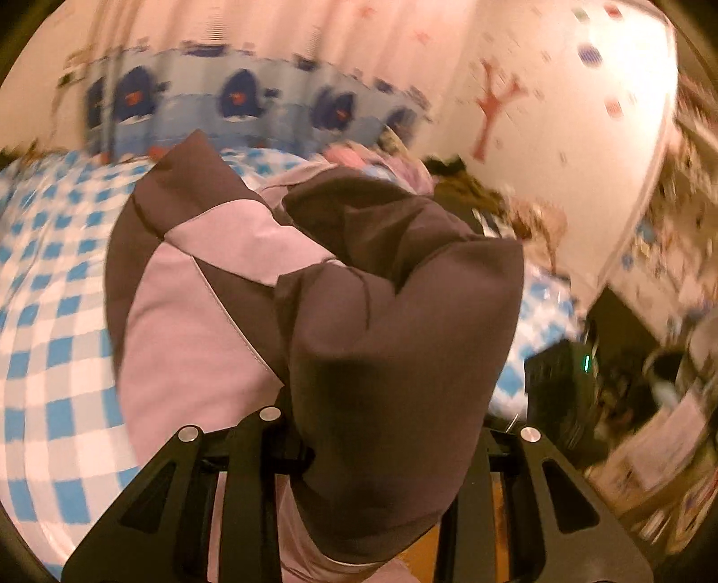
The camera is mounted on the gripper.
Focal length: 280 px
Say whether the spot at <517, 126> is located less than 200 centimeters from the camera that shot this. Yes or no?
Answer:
yes
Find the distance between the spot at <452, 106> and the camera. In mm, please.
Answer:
Looks like 1344 millimeters.
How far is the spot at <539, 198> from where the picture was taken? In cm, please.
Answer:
Roughly 111.7 centimeters.
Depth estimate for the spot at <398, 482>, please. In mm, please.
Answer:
It's about 60 millimeters away.
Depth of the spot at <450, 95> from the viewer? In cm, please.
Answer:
It's roughly 130.3 centimeters from the lens.
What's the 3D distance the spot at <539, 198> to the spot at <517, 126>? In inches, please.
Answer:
They're about 16.4 inches apart.
